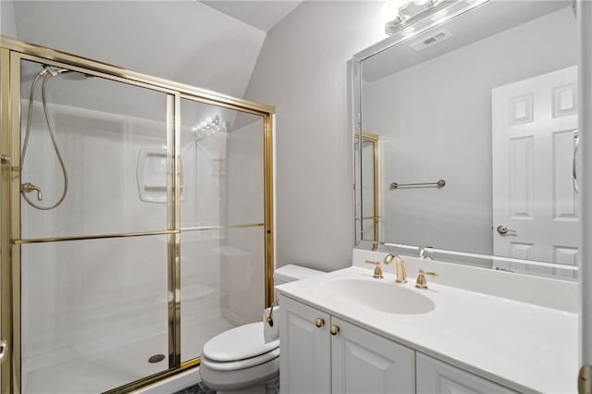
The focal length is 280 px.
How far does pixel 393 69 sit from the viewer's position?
4.69 ft

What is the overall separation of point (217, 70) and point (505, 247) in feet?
7.50

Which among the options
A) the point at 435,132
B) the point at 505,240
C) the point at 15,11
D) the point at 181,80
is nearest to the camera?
the point at 505,240

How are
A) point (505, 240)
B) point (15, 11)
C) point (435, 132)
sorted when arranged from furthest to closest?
point (15, 11) > point (435, 132) > point (505, 240)

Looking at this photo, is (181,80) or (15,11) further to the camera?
(181,80)

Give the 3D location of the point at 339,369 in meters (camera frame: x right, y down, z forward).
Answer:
(0.14, 0.57, 0.92)

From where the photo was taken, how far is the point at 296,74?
1983 millimetres

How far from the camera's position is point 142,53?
6.50ft

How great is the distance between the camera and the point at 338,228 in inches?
66.9

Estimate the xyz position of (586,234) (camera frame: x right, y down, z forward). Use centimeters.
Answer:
(33, 4, 32)

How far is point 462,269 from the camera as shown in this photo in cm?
114

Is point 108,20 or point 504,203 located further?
point 108,20

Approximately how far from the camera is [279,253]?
2.19 m

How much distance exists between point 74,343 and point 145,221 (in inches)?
34.9

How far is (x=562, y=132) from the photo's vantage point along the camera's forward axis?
3.03ft

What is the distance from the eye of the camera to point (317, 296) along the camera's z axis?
1.07 metres

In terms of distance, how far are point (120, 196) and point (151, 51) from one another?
106cm

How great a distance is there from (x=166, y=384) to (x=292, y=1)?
2629 millimetres

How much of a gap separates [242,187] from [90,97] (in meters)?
1.09

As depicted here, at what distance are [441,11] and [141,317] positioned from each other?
252 cm

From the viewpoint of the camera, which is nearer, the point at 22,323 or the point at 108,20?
the point at 22,323

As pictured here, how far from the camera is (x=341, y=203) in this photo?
167 centimetres

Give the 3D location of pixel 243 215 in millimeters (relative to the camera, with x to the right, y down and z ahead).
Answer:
(-407, 148, 2164)
